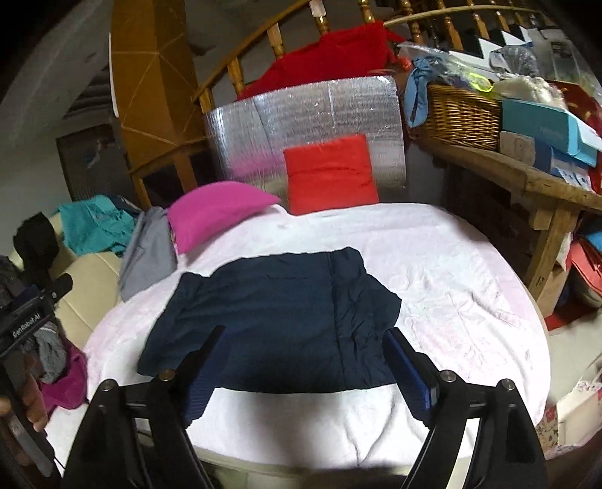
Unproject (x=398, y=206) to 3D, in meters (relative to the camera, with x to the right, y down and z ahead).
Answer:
(0.351, -0.215, 0.800)

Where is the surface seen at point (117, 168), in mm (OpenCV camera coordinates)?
(-3363, -1719, 2859)

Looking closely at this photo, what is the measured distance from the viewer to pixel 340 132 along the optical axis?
0.976 meters

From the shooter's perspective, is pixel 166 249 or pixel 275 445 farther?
pixel 166 249

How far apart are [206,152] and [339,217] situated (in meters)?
0.842

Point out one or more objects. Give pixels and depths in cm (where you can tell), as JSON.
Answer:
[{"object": "wicker basket", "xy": [463, 117], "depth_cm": 49.9}, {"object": "tabletop", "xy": [546, 184]}]

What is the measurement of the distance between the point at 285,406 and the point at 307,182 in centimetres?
89.2

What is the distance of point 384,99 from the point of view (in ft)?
2.690

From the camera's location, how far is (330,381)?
0.292 meters

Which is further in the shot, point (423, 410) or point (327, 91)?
point (327, 91)

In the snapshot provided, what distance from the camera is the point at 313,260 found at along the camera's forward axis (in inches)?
19.36

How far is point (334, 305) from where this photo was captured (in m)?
0.379

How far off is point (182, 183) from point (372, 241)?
95.9 centimetres

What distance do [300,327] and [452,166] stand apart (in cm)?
111.3

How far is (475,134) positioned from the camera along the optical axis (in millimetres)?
513

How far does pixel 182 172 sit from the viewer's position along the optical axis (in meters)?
0.972

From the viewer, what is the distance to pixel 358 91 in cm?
82.6

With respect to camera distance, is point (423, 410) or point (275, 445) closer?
point (423, 410)
